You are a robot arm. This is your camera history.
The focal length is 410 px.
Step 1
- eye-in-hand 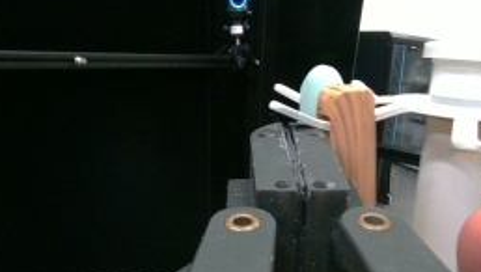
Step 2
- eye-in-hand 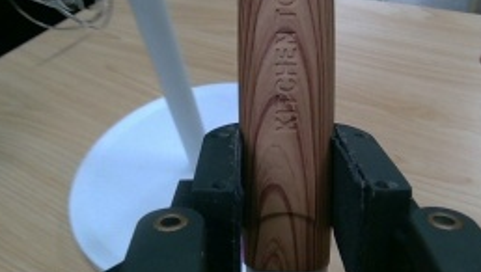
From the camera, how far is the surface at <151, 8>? about 22.2 cm
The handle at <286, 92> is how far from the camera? about 9.2 cm
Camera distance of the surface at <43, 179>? about 34.7 cm
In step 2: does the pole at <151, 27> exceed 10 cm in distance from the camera yes
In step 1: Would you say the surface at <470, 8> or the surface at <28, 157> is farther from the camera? the surface at <470, 8>
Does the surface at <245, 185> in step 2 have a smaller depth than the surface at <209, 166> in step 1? yes
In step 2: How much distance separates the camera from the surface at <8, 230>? about 31.1 cm
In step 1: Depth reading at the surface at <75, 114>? about 108.0 cm
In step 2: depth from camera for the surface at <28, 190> about 34.0 cm
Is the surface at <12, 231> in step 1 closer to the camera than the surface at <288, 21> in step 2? no
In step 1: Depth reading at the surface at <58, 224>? about 111.2 cm
